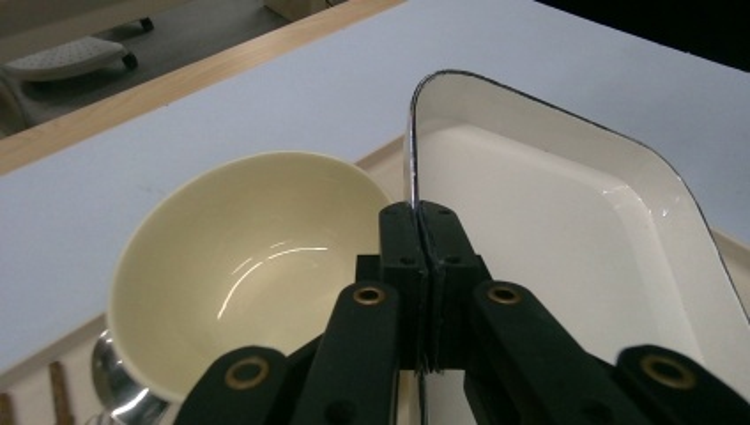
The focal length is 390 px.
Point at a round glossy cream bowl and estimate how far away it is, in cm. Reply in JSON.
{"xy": [239, 257], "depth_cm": 22.5}
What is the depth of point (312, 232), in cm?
23.1
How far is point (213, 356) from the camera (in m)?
0.19
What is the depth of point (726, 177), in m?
0.26
